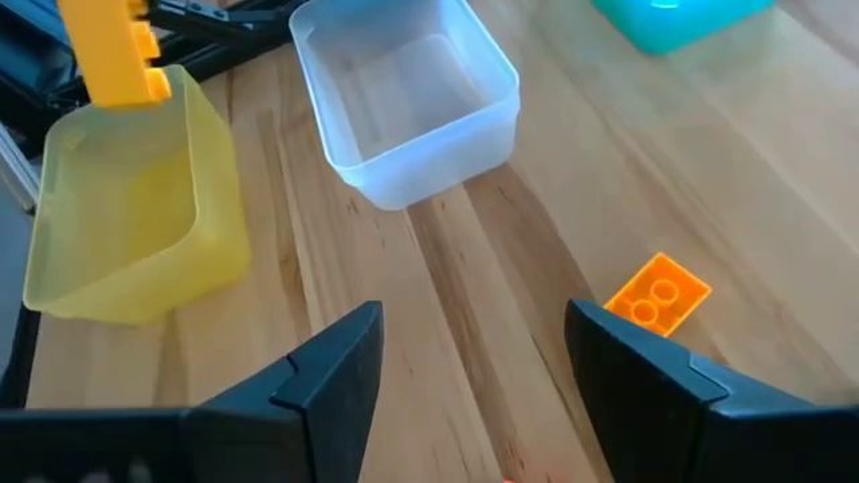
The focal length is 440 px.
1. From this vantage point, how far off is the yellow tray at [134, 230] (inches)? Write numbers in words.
fourteen inches
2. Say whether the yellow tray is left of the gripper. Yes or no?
yes
